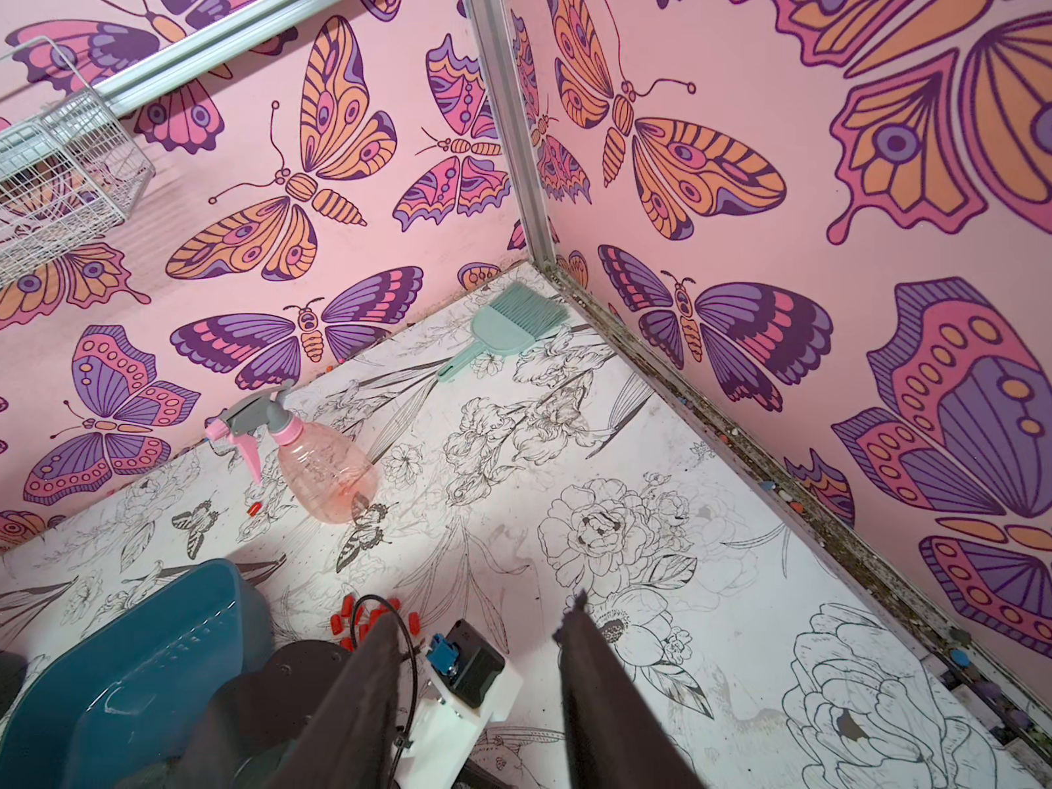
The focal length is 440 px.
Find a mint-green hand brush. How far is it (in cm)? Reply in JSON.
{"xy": [520, 316], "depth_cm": 63.4}
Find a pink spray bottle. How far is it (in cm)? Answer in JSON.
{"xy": [327, 469], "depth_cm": 47.2}
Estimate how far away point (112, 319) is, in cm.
60.2
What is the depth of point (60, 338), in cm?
59.4
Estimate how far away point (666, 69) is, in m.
0.341
